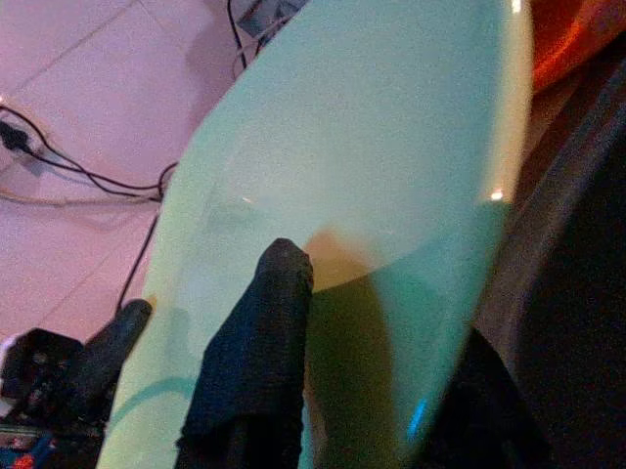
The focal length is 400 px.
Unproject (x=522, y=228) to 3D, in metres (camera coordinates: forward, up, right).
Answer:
(0.179, -0.002, 0.099)

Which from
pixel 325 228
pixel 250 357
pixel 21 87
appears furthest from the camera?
pixel 21 87

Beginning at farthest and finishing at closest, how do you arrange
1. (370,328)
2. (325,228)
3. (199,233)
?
(199,233)
(325,228)
(370,328)

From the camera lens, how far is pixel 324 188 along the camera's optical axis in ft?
0.426

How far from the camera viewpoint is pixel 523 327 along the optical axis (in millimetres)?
155

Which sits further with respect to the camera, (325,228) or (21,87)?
(21,87)

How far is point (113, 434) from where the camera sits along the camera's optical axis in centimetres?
18.7

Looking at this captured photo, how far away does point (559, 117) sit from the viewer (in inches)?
8.66

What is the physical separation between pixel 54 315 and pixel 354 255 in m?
0.740

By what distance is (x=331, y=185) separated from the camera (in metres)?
0.127

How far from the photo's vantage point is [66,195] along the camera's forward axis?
65.7 centimetres

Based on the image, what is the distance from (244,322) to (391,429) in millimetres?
32

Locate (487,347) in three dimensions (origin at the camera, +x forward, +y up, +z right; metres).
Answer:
(0.069, -0.022, 0.032)

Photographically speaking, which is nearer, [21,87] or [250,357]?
[250,357]

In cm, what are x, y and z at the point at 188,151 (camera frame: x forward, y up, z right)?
(22.8, 4.3, -7.1)

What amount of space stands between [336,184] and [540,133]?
0.535ft

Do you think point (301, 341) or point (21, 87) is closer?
point (301, 341)

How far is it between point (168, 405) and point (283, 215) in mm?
104

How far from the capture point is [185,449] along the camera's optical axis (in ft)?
0.197

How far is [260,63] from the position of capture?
7.26 inches

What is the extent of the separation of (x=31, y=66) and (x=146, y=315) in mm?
613

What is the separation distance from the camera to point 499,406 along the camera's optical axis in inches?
2.48

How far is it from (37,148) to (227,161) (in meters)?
0.587
